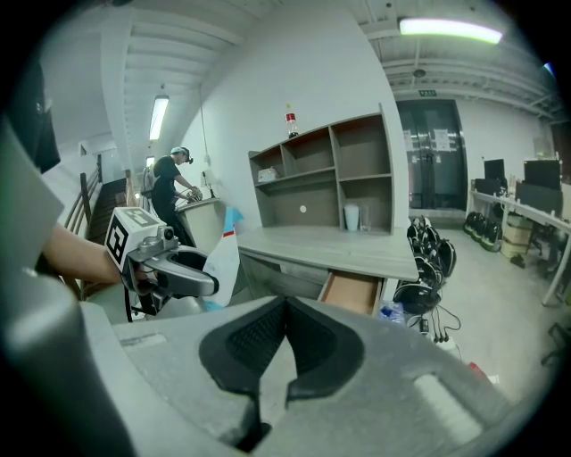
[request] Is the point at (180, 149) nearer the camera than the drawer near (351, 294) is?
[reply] No.
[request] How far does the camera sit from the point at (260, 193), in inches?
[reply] 40.7in.
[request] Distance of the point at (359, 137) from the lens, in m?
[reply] 0.586m.
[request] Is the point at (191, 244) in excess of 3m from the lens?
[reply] No.
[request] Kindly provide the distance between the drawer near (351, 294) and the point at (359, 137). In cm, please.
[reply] 76.2cm.
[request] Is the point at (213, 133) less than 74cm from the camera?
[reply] No.
